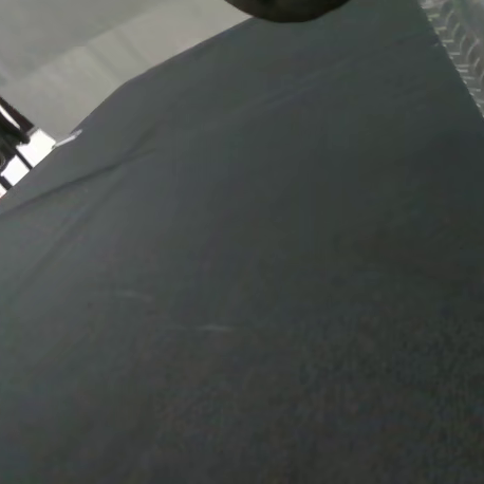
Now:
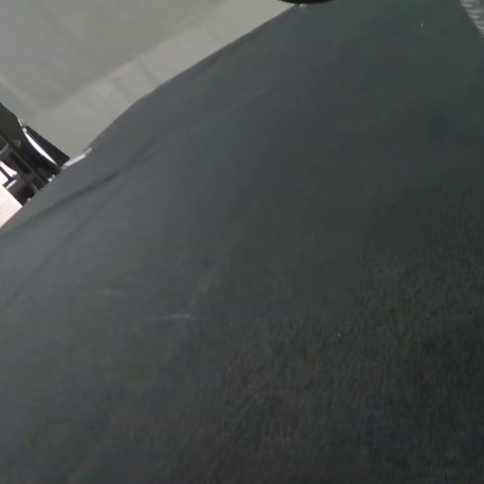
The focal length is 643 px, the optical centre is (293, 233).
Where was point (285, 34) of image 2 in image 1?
[285, 29]
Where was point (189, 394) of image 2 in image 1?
[236, 411]
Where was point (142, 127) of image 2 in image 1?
[136, 113]
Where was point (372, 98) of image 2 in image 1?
[390, 117]
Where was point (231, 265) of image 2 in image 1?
[261, 280]
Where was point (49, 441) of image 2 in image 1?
[91, 446]
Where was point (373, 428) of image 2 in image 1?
[430, 460]
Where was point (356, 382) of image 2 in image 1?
[408, 413]
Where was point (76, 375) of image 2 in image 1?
[109, 380]
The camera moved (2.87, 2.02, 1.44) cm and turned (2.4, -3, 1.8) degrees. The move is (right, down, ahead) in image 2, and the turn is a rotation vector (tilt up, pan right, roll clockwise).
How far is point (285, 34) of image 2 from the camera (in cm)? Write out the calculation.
In image 1: (285, 29)
Lens distortion: small
With the camera's turn undone = (285, 29) rotated by (-2.4, 3, -1.8) degrees = (313, 58)
Shift in x = 313 - 285 = 28 px
Pixels from centre = 313 - 293 = 20 px
Depth = (focal length * move right - pixels from centre * move ahead) / shift = (643 * 2.87 - 20 * 1.44) / 28 = (1845.41 - 28.8) / 28 = 1816.61 / 28 = 64.9 cm
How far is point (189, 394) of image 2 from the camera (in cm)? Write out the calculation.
In image 1: (236, 411)
Lens distortion: small
With the camera's turn undone = (236, 411) rotated by (-2.4, 3, -1.8) degrees = (275, 441)
Shift in x = 275 - 189 = 86 px
Pixels from centre = 275 - 293 = -18 px
Depth = (focal length * move right - pixels from centre * move ahead) / shift = (643 * 2.87 - (-18) * 1.44) / 86 = (1845.41 - (-25.92)) / 86 = 1871.33 / 86 = 21.8 cm
